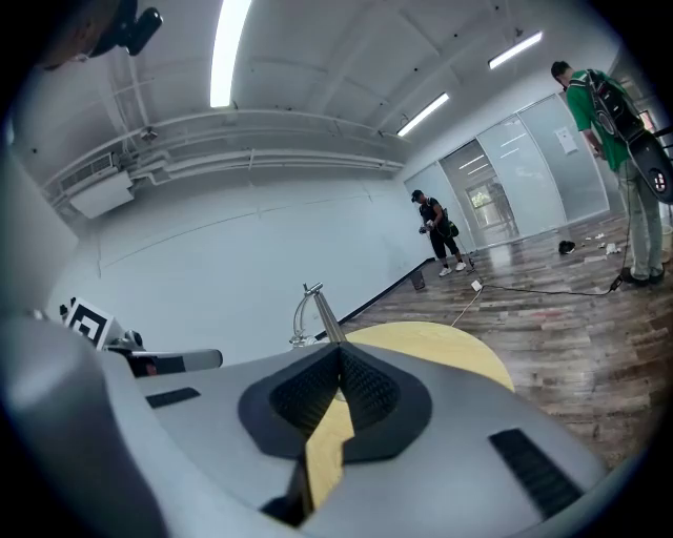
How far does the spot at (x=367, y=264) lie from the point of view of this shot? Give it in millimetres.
3076 millimetres.
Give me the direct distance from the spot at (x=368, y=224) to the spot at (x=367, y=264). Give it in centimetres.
90.2 centimetres.
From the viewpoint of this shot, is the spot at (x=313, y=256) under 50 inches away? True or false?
False.
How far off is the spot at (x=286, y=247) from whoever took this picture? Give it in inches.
93.8 inches.
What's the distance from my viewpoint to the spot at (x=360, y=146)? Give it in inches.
135.7 inches.
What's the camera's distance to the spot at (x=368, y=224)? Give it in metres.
3.326 metres.
